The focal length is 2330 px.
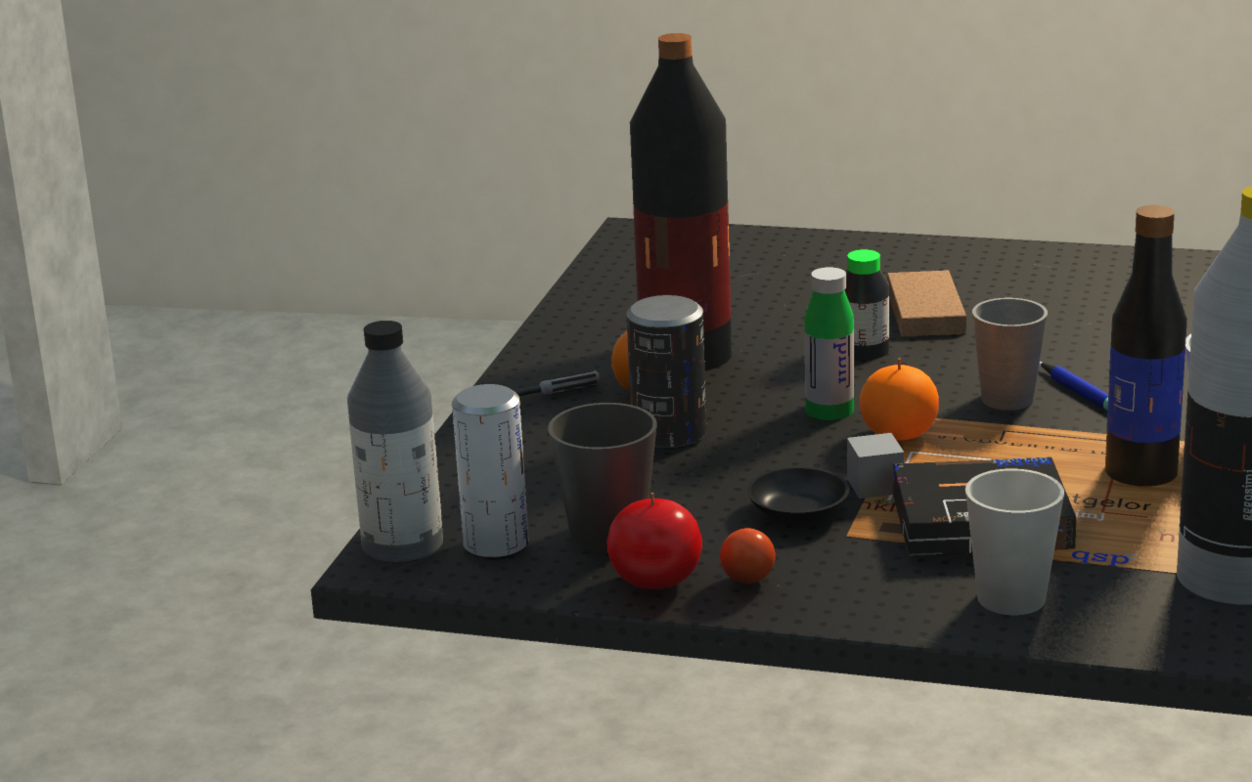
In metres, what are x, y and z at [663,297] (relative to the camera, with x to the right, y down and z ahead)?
(0.033, -0.081, 2.029)

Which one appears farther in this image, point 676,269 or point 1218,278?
point 676,269

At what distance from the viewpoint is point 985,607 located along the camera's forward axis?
5.763 feet

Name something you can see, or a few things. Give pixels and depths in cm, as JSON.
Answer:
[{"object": "ball", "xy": [747, 555], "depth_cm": 178.2}, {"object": "cup", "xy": [1008, 350], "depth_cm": 204.5}]

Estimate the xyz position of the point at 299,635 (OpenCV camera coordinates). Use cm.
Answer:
(-49.3, 37.1, 352.1)

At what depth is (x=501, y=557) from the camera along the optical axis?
6.090 ft

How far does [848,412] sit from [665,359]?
0.191 m

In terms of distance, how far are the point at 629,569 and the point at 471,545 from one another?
150 mm

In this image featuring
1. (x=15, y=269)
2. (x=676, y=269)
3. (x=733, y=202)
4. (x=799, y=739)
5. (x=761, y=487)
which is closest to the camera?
(x=761, y=487)

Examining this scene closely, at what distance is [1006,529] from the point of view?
1.707 m

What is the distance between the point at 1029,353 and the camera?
2050 millimetres

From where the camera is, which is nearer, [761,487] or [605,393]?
[761,487]

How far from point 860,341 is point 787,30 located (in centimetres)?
217.7

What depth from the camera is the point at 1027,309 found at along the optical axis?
6.838ft

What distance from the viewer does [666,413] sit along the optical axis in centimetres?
201.3

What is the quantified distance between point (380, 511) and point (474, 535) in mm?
78

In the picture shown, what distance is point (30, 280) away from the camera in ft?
12.712

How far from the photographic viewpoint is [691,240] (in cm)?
212.7
